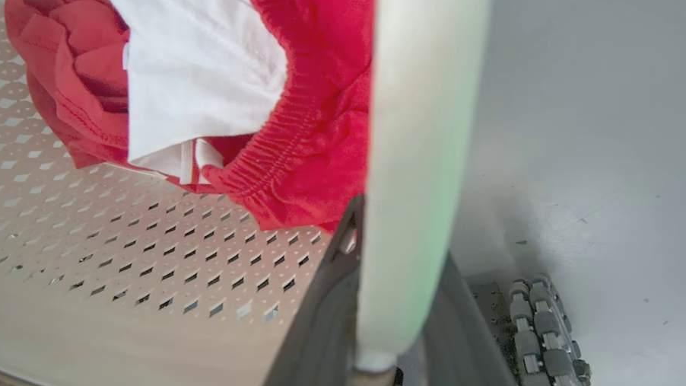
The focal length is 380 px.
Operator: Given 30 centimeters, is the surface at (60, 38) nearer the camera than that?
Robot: Yep.
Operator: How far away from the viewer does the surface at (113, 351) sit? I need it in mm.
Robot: About 149 millimeters.
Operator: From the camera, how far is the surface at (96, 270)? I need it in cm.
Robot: About 19.1 centimeters.
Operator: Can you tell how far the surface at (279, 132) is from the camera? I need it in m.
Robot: About 0.160 meters.
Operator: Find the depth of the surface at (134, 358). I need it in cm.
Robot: About 14.5 centimeters.
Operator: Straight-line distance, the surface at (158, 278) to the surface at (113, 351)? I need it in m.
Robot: About 0.040 meters.
